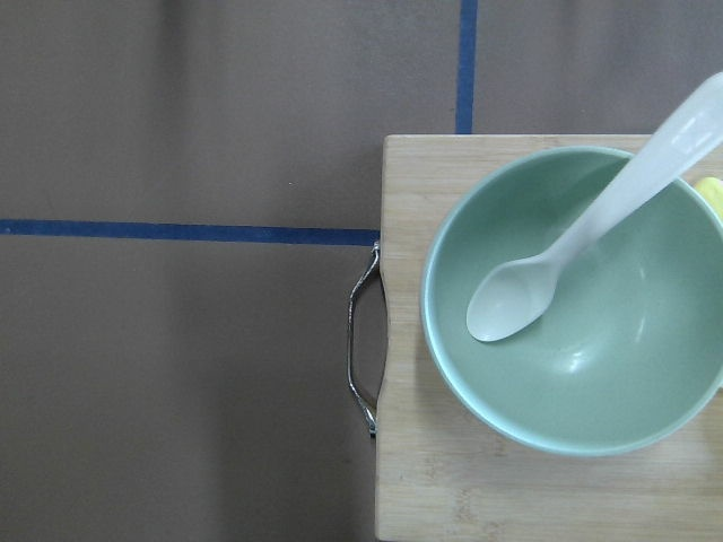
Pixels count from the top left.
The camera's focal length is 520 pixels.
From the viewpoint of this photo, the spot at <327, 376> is 324 millimetres away.
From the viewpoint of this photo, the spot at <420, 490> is 304 millimetres away.
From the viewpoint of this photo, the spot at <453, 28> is 320 millimetres away.
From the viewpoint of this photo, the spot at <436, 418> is 303 millimetres away.
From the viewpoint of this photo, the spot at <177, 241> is 331 millimetres away.
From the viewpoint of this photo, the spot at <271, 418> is 327 millimetres away.
